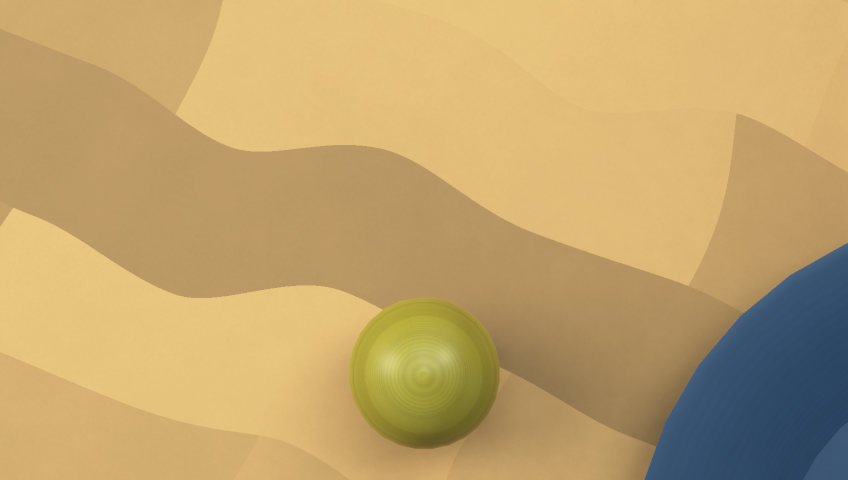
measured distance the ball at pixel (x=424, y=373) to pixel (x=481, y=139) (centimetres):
7.0
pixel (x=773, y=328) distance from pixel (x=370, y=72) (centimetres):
11.9
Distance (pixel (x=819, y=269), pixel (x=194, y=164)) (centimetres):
15.7
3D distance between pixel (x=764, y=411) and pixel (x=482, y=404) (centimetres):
7.1
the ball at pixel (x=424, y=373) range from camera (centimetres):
30.9
